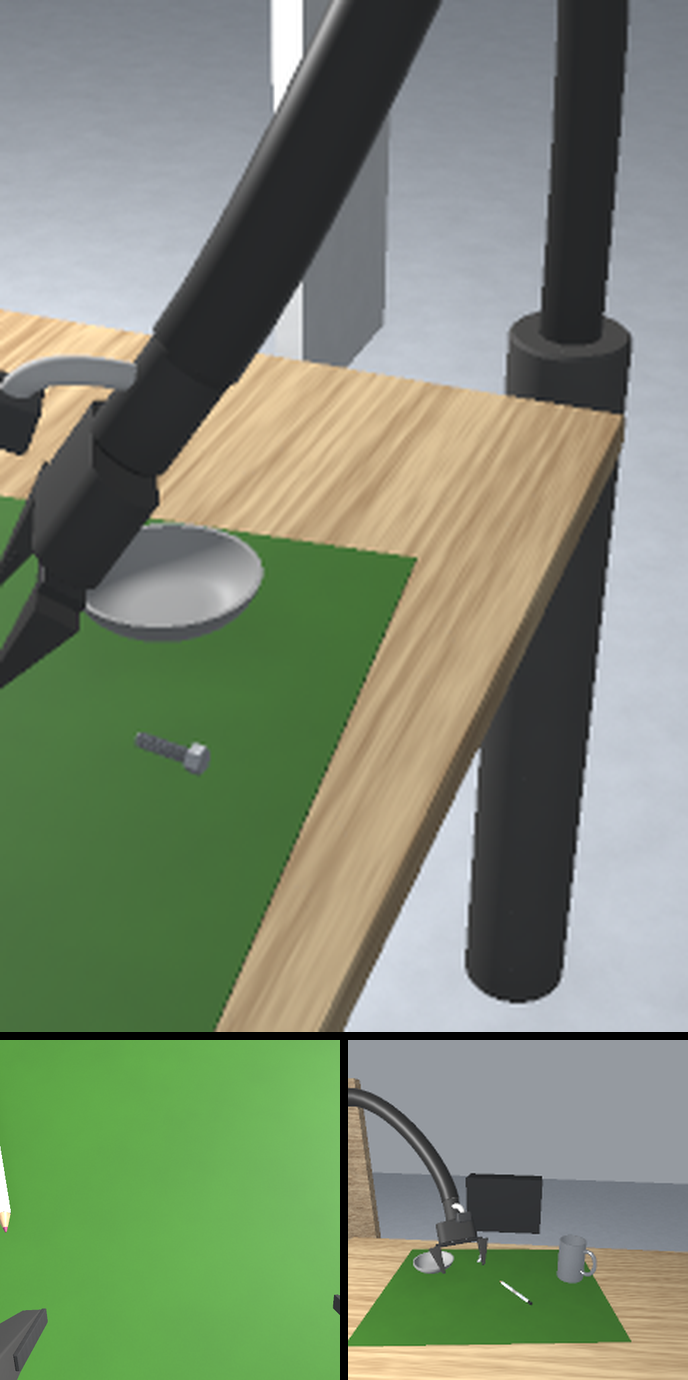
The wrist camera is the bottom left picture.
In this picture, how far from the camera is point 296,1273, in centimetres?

15.1 centimetres.

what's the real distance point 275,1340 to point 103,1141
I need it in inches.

4.8 inches.

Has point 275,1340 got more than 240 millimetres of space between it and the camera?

No.

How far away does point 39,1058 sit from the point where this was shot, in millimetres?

200 millimetres.

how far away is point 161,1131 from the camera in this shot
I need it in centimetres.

18.0 centimetres.

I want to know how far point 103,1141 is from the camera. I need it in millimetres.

177 millimetres.

